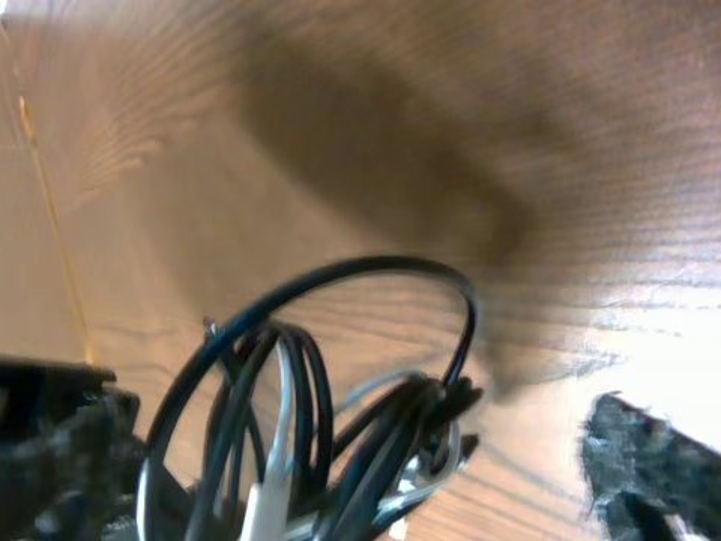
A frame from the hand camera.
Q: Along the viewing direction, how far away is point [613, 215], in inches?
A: 7.1 inches, roughly.
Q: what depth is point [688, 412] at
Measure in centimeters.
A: Somewhere near 17.7 centimeters.
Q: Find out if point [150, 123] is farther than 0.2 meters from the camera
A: yes
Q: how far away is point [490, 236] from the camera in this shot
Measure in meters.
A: The camera is 0.218 meters from point [490, 236].
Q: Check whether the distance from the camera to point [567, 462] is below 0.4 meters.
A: yes
